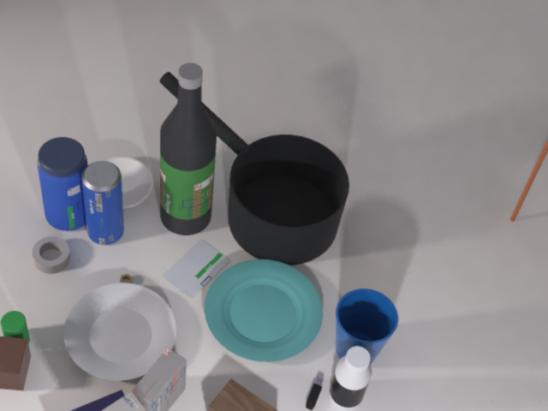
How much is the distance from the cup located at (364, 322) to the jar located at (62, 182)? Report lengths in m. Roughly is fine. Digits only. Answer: 0.5
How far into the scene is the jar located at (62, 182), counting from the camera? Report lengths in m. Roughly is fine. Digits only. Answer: 1.4
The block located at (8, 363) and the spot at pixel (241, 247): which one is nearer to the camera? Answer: block located at (8, 363)
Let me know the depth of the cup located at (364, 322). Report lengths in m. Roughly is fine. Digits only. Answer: 1.4
